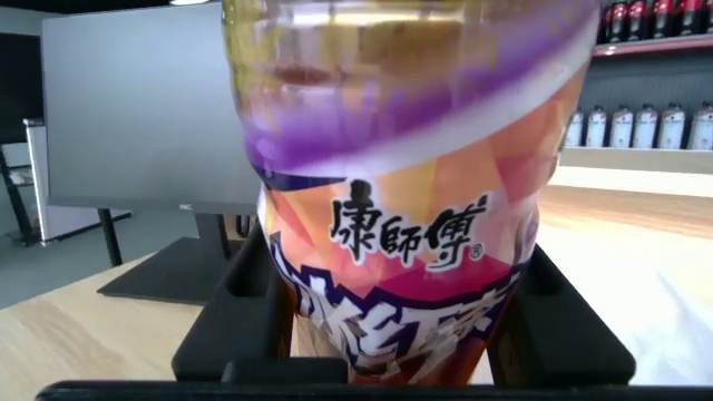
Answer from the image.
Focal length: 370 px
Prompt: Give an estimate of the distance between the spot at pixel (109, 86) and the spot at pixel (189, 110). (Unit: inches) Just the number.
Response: 4.2

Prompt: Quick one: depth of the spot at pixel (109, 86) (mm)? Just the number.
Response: 479

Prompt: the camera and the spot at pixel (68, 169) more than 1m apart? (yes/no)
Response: no

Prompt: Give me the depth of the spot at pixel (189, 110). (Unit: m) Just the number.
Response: 0.482

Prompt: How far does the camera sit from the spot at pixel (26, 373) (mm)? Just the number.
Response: 369

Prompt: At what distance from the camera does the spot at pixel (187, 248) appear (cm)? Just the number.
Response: 62.6

